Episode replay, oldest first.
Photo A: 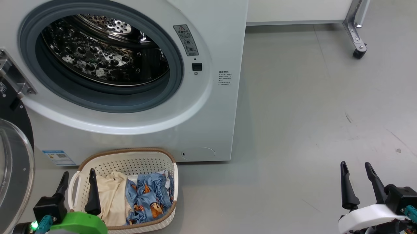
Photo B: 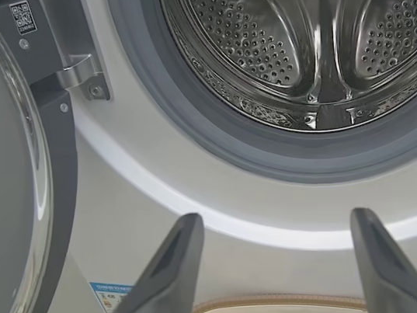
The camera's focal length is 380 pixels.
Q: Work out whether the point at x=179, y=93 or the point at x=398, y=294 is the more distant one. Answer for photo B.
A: the point at x=179, y=93
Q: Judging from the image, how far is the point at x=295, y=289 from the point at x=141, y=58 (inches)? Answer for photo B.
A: ~12.0 inches
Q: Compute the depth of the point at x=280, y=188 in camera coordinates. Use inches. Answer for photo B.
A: ~15.5 inches
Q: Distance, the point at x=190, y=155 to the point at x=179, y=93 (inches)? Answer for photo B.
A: ~2.7 inches
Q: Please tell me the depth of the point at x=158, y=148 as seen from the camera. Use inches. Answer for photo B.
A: ~15.9 inches
